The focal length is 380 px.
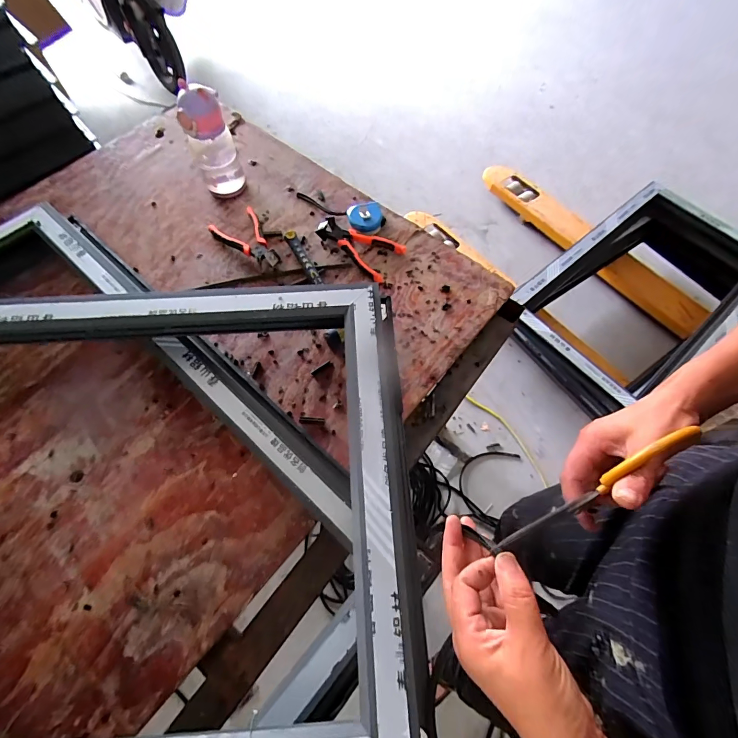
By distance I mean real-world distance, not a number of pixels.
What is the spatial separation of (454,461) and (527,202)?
1.31 meters

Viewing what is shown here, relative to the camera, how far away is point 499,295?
678mm

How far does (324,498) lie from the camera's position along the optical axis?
1.514ft

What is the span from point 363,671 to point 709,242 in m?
1.95

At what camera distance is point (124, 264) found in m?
0.69

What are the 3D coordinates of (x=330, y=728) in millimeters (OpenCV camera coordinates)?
(-32, 305, 319)

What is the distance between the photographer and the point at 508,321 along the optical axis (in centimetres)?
67.0

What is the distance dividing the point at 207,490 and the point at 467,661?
405 mm

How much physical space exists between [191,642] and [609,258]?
69.75 inches

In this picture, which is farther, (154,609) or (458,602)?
(154,609)

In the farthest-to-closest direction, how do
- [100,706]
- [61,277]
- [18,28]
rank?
1. [18,28]
2. [61,277]
3. [100,706]

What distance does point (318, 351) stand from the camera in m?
0.63

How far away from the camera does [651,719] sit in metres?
0.34

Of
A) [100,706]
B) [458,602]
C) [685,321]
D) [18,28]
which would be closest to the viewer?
[458,602]

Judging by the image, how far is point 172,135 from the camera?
845mm

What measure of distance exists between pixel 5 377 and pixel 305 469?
0.52 m

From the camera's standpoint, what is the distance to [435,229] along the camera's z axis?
5.558ft

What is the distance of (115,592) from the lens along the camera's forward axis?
0.47 m

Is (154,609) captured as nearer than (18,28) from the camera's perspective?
Yes

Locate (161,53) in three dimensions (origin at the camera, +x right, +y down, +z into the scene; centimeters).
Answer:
(-104.6, -158.9, 189.3)

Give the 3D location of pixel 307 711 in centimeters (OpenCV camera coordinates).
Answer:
(-6.1, 34.1, 37.4)

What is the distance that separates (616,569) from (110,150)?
1.15 metres
